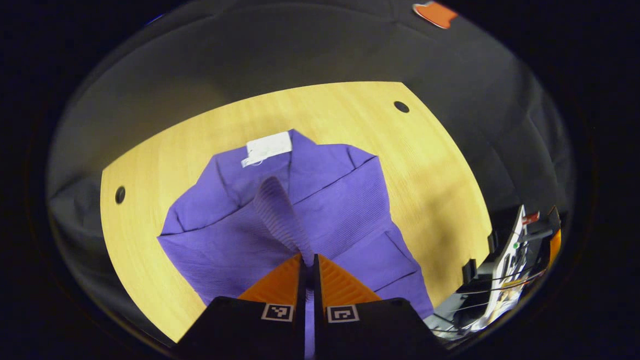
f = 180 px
The range from the camera to the purple garment at (338, 205) is 31 cm.
The range from the camera to the white tag at (268, 147) is 35 cm.
The range from the camera to pixel (400, 137) is 42 cm.
